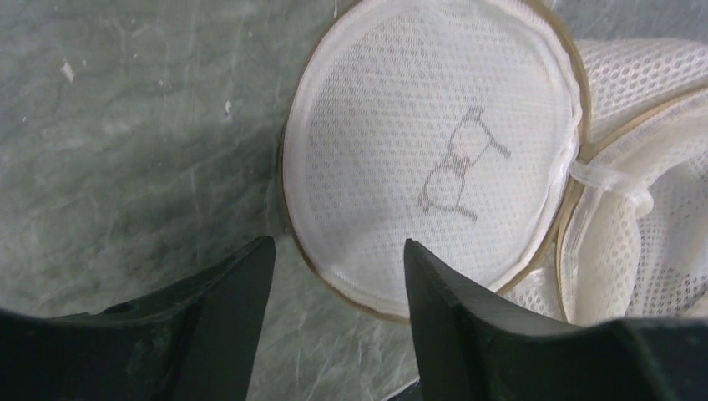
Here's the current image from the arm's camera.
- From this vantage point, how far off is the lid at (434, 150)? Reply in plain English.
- The distance from the camera to the lid at (434, 150) is 17.1cm.
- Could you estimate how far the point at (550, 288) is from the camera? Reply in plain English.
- The point at (550, 288) appears at a camera distance of 21.1cm.
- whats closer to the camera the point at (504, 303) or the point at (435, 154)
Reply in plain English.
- Out of the point at (504, 303) and the point at (435, 154), closest to the camera is the point at (504, 303).
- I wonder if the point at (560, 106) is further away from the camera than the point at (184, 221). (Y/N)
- Y.
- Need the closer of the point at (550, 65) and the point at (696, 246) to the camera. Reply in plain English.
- In the comparison between the point at (550, 65) and the point at (696, 246), the closer to the camera is the point at (550, 65).
